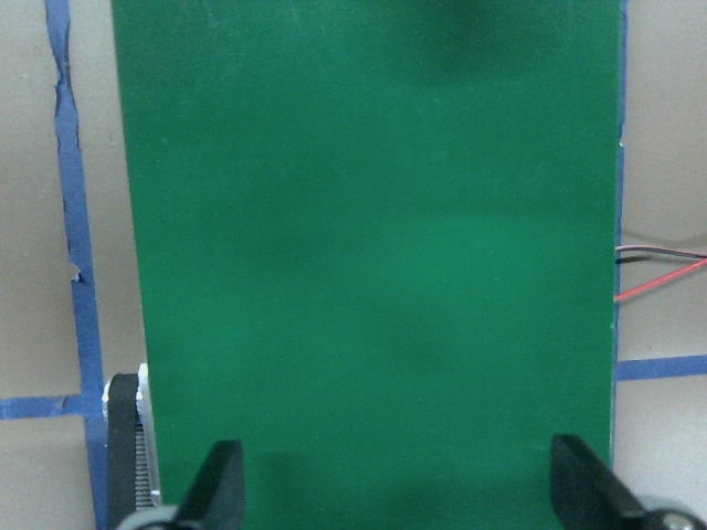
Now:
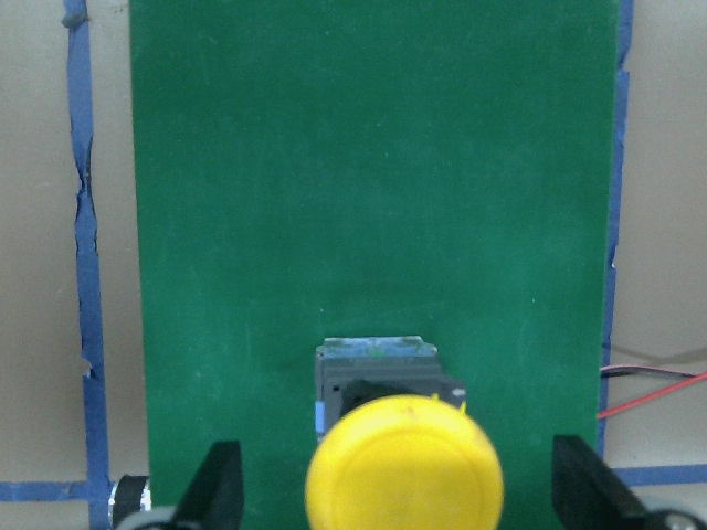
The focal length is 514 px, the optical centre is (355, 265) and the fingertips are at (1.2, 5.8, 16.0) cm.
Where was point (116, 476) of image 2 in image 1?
[108, 378]
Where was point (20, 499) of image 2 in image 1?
[11, 416]
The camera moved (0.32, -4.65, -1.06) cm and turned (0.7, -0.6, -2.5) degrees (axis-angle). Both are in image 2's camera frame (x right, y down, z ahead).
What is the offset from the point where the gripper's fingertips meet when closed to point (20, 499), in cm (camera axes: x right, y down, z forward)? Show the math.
In image 1: (11, 416)
Lens distortion: small
With the camera's turn undone = (11, 416) rotated by (-0.7, 0.6, 2.5) degrees = (11, 407)
Parallax in y = 407 − 499 = -92 px
Pixels from centre = 407 − 265 = 142 px
Depth = (focal length × move down − pixels from centre × move ahead) / parallax = (514 × (-4.65) − 142 × (-1.06)) / (-92) = (-2390.1 − (-150.52)) / (-92) = -2239.58 / (-92) = 24.3 cm
Right of the camera ≈ -16.0 cm
Down from the camera ≈ 11.2 cm
Offset = (right, down, depth) − fingertips = (-16.0, 11.2, 24.3) − (1.2, 5.8, 16.0) = (-17.2, 5.4, 8.3) cm
Would closing now pinch that exact spot? no
